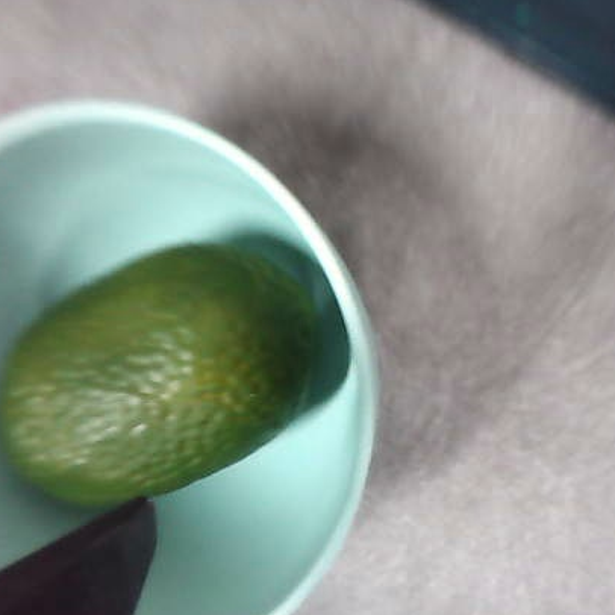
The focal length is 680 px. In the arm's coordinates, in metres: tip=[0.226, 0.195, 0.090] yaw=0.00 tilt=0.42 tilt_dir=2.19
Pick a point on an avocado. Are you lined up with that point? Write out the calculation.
Avocado: at (153, 390)
Going straight down, the gripper lands at: (469, 456)
Gap right in the picture ≈ -0.054 m
Gap up in the picture ≈ 0.021 m
Picture right, in the arm's axes = (cos(yaw), sin(yaw)) = (cos(0.00), sin(0.00)) = (1.000, 0.000)
Picture up, in the arm's axes = (-sin(yaw), cos(yaw)) = (0.000, 1.000)
Move = gap right * picture right + gap up * picture up = -0.054 * (1.000, 0.000) + 0.021 * (0.000, 1.000) = (-0.054, 0.021) m
New position = tip + move = (0.226, 0.195) + (-0.054, 0.021) = (0.172, 0.216) m
Length of the move = sqrt((-0.054)^2 + 0.021^2) = 0.058 m
Lined up (within 0.02 m)? 0.058 >= 0.02, so no
